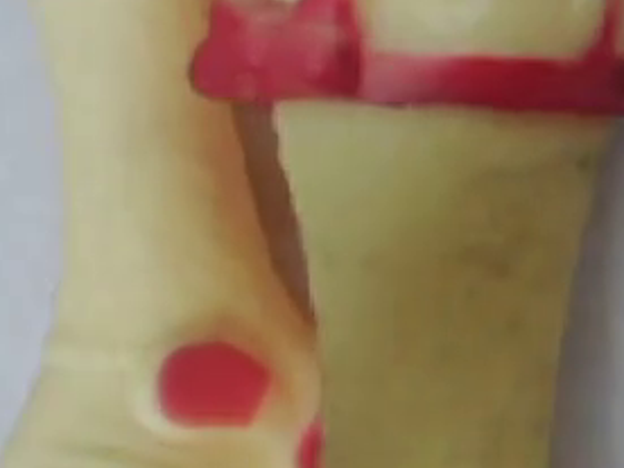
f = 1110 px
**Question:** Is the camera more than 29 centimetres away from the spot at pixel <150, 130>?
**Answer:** No

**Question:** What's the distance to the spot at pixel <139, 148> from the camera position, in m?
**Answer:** Roughly 0.159 metres.

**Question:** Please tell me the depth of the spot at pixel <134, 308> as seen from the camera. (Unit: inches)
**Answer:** About 6.1 inches.

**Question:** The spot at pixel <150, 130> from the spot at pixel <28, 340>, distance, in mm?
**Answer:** approx 51 millimetres

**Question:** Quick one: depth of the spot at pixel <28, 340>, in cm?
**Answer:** Depth: 19.1 centimetres.

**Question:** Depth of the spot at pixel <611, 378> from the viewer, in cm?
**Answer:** Roughly 15.0 centimetres from the viewpoint.

